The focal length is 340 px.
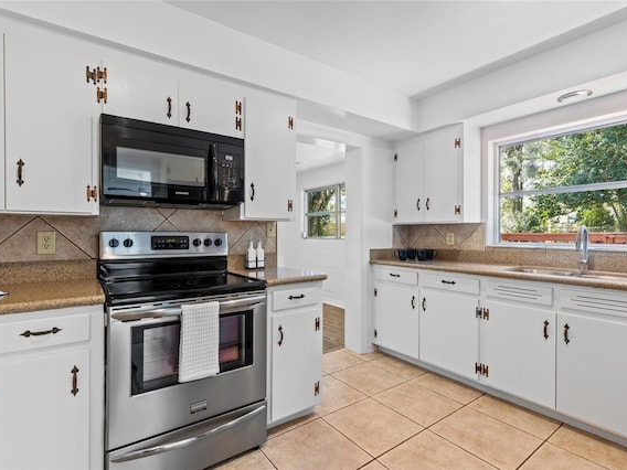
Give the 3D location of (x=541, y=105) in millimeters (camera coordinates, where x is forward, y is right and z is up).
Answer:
(2717, 1806, 1030)

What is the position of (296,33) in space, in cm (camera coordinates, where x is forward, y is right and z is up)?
(227, -12, 137)

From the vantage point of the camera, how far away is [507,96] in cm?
270

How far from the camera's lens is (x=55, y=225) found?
1885 mm

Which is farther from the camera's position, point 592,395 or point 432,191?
point 432,191

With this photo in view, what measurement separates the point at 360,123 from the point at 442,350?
2.13m

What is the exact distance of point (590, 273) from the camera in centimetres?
251

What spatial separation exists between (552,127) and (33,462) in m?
3.96

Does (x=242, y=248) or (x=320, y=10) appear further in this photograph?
(x=242, y=248)

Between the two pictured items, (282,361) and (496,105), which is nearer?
(282,361)

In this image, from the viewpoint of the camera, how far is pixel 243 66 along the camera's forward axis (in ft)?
7.40

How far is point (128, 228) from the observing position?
82.4 inches

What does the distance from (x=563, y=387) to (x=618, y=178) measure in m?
1.63

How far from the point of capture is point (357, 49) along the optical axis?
2464 mm

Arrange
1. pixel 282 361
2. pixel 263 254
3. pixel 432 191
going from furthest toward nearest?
pixel 432 191 > pixel 263 254 > pixel 282 361

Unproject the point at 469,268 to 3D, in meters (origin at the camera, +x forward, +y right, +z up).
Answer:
(2.73, 1.25, -0.27)

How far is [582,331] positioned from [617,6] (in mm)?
1938

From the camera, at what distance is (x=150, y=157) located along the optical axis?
1.87 metres

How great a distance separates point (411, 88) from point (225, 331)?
2.67 meters

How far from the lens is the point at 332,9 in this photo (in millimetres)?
2042

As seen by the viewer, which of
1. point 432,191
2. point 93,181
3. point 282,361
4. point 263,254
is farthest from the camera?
point 432,191

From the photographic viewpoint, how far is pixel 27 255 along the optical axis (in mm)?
1801

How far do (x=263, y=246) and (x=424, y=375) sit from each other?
182 centimetres
